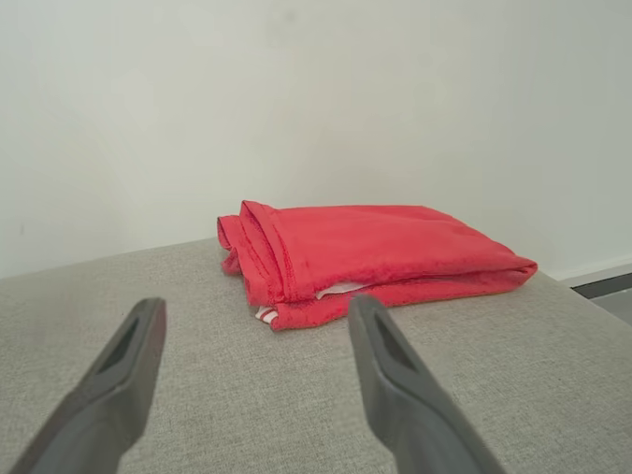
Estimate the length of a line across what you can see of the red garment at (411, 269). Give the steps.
True size ≈ 23.9 cm
Opposite edges: (222, 264), (534, 273)
Apparent size = √((534 - 222)² + (273 - 264)²) = 312 px
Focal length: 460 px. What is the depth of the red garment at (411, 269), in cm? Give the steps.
Distance from the camera = focal length × true size / apparent size = 460 × 23.9 / 312 = 35.2 cm
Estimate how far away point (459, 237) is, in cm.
35.8
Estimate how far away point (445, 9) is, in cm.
58.4
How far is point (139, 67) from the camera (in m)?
0.535
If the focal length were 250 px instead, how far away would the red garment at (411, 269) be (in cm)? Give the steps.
Distance from the camera = focal length × true size / apparent size = 250 × 23.9 / 312 = 19.2 cm
